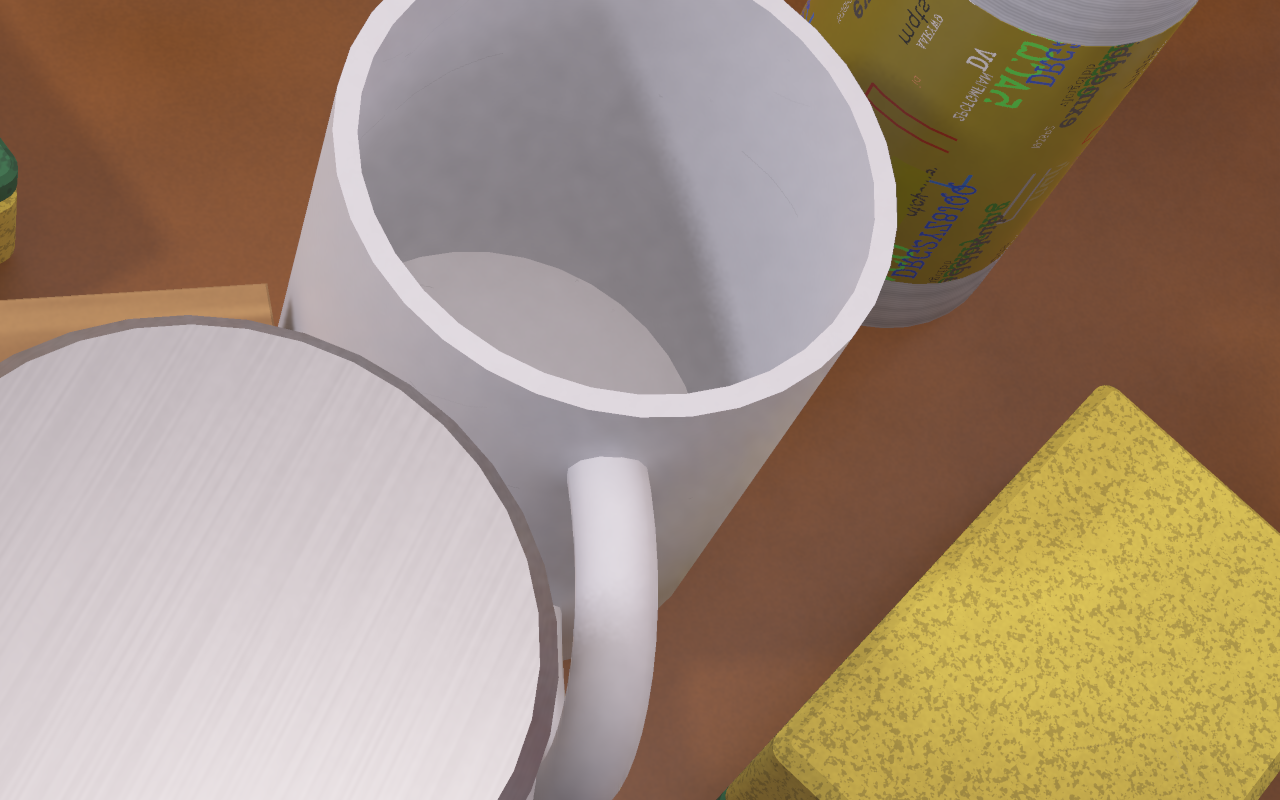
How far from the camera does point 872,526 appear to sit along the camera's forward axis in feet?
1.19

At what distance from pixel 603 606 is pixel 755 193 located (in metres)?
0.08

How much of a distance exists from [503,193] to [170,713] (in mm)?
185

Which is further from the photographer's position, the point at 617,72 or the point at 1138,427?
the point at 1138,427

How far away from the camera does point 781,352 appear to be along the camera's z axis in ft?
1.05

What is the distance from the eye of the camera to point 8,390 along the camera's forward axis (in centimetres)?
18.1

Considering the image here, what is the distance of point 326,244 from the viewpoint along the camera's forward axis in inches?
11.01

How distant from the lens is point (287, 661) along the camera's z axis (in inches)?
6.96

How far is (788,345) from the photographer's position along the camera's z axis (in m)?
0.32

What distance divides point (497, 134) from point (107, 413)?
0.16 m

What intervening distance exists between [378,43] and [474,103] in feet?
0.14

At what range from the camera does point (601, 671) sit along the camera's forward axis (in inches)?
10.43

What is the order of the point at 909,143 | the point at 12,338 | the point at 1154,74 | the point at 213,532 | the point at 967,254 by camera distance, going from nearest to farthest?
1. the point at 213,532
2. the point at 12,338
3. the point at 909,143
4. the point at 967,254
5. the point at 1154,74

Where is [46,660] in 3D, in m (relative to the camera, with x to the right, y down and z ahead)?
(-0.045, 0.020, 0.172)

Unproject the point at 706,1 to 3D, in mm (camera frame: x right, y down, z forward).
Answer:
(9, -53, 303)

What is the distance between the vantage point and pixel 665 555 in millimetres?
312
